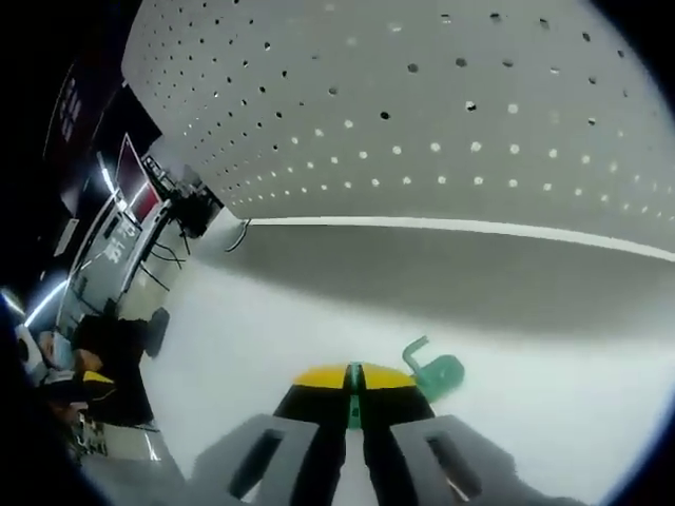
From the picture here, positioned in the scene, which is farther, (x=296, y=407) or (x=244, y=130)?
(x=244, y=130)

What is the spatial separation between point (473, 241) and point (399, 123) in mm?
104

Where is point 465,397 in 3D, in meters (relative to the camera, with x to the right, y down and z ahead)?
(0.067, 0.081, 0.099)

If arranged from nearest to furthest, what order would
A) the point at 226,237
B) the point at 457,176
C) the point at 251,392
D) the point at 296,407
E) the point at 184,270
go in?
the point at 296,407
the point at 457,176
the point at 251,392
the point at 226,237
the point at 184,270

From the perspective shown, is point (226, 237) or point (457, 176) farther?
point (226, 237)

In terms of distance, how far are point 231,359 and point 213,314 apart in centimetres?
8.5

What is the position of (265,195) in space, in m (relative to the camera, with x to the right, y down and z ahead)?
(-0.102, -0.075, 0.242)

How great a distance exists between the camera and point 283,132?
15.1cm

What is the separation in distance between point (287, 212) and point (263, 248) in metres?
0.059

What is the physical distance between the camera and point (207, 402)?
0.543 feet

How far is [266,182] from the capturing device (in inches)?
8.62

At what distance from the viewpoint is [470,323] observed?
0.125 meters

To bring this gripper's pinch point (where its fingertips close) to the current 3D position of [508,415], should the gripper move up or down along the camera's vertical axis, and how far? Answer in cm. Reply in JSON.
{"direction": "down", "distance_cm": 3.5}

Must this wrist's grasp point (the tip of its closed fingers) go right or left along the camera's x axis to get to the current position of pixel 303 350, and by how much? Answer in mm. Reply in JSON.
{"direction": "left", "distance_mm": 49}

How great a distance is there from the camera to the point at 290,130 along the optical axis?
0.147 meters

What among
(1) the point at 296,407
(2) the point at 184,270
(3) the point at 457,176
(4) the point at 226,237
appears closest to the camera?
(1) the point at 296,407

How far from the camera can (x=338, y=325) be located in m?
0.166

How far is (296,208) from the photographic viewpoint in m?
0.241

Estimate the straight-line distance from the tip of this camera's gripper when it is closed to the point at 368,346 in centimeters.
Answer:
1.9

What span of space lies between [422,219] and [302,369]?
0.525 ft

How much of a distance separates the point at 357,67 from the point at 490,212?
5.23 inches

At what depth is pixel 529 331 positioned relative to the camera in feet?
0.334

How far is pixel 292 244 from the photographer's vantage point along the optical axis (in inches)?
9.86

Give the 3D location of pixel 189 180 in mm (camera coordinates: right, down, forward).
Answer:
(-3051, -1474, 3197)

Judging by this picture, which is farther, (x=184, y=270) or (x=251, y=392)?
(x=184, y=270)

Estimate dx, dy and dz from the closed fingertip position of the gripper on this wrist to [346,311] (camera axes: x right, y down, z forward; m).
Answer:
(-0.015, -0.015, 0.042)

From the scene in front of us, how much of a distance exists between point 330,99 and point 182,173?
15.336 feet
